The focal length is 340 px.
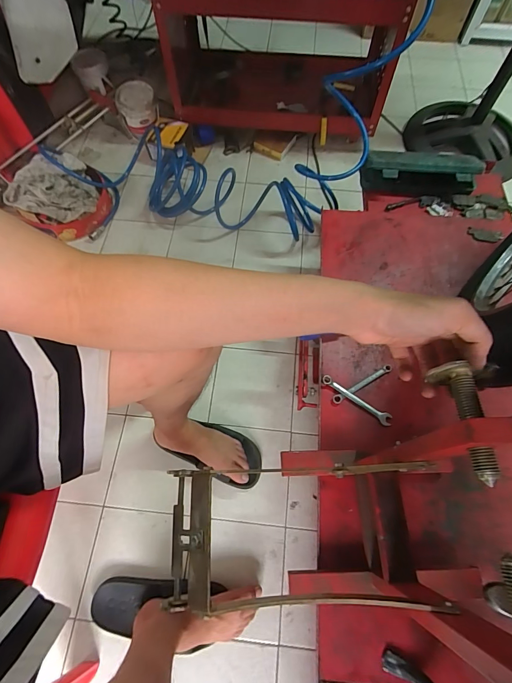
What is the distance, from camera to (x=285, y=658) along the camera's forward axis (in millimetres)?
635

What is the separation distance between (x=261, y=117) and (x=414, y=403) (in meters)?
1.007

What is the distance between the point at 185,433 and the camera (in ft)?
2.282

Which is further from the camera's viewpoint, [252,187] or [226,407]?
[252,187]

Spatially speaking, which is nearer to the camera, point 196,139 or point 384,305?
point 384,305

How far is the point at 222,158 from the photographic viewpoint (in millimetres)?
1148

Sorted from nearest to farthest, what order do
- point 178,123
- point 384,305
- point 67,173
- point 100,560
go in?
point 384,305
point 100,560
point 67,173
point 178,123

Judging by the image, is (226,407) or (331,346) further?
(226,407)

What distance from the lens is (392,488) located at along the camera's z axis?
1.626ft

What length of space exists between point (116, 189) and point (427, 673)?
51.97 inches

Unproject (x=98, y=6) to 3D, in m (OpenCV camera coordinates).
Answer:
(-0.526, -1.115, 1.134)

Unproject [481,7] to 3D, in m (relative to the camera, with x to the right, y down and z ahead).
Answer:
(0.774, -1.143, 1.169)

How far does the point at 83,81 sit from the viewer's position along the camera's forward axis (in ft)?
3.851

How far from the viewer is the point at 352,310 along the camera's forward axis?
28.3cm

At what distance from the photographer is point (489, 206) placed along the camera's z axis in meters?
0.813

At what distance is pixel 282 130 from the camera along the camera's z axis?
1.132 metres

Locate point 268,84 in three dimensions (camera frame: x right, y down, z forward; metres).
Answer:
(0.043, -0.900, 1.193)

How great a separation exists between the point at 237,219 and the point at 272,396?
56.2cm

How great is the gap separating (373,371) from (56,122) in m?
1.210

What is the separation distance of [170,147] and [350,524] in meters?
1.116

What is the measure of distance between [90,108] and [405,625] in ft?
5.025

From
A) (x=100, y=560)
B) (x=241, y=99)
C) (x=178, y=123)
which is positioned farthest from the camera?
(x=241, y=99)

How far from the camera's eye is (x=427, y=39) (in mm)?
1289
